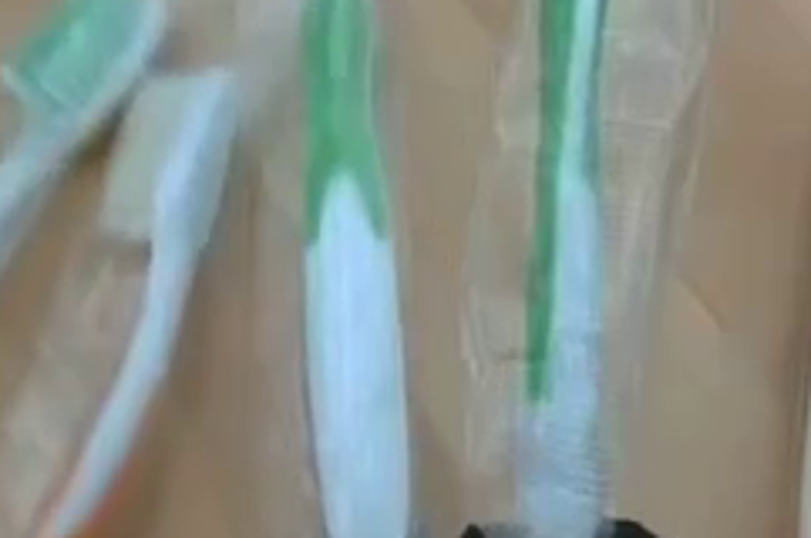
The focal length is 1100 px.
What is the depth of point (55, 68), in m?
0.176
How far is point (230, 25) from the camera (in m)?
0.182
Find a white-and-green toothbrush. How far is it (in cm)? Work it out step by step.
Location: (355, 311)
Edges: (307, 202), (388, 197)
Span in the image = √((388 - 307)² + (202 - 197)²) = 81 px
Physical span ≈ 1.2 cm
Distance = focal length · physical span / span in the image = 1100 · 1.2 / 81 = 16.3 cm
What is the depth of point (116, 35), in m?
0.179
